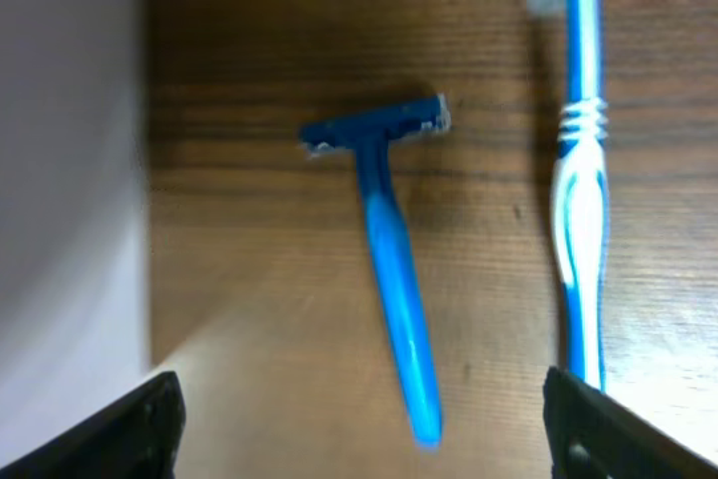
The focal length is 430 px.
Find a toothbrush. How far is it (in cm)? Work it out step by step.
Position in the image: (579, 188)
Edge pixels: (552, 195), (606, 195)
Span in the image = 606 − 552 = 54 px
Real span ≈ 1.3 cm
Distance = focal length × real span / span in the image = 430 × 1.3 / 54 = 10.4 cm
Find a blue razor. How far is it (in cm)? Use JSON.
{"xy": [363, 132], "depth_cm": 12.3}
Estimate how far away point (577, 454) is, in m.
0.081
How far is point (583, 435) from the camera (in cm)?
7.8
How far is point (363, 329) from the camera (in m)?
0.154
